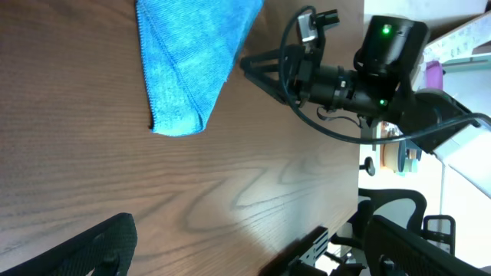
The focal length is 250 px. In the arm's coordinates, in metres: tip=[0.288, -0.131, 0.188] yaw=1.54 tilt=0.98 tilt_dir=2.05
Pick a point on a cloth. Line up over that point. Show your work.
Cloth: at (188, 65)
Where the gripper would land: (66, 170)
Error right in the image ≈ 0.125 m
Error up in the image ≈ 0.116 m
Image right, in the arm's axes = (cos(yaw), sin(yaw)) = (cos(1.54), sin(1.54)) = (0.031, 1.000)
Image up, in the arm's axes = (-sin(yaw), cos(yaw)) = (-1.000, 0.031)
Move = error right · image right + error up · image up = 0.125 · (0.031, 1.000) + 0.116 · (-1.000, 0.031) = (-0.112, 0.129) m
New position = tip + move = (0.288, -0.131) + (-0.112, 0.129) = (0.176, -0.002) m
Distance to move = √((-0.112)² + 0.129²) = 0.171 m
Lined up before the move (within 0.02 m)? 0.171 ≥ 0.02, so no
